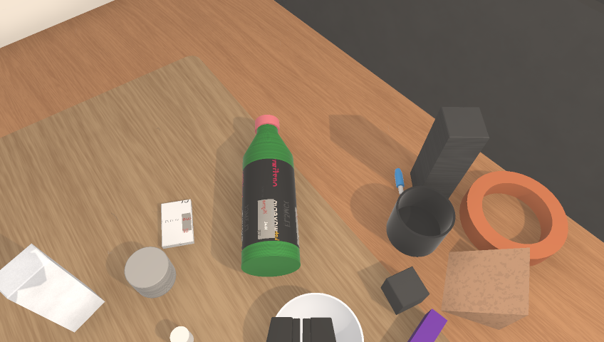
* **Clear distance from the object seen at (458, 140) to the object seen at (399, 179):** 11 millimetres
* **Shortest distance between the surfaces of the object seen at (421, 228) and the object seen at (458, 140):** 10 millimetres
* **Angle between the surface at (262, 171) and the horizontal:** 11°
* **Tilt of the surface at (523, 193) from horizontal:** 90°
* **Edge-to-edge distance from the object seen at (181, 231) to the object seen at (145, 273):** 11 millimetres
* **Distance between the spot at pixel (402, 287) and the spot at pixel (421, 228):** 85 millimetres
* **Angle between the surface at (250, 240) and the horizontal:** 41°
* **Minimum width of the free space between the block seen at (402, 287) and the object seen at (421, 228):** 24 millimetres
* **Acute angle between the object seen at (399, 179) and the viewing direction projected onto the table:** 3°
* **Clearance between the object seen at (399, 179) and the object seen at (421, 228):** 16 millimetres
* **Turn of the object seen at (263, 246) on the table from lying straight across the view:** 86°
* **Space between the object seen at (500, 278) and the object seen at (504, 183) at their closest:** 6 millimetres
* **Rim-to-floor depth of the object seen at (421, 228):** 41 millimetres
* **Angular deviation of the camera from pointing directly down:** 33°
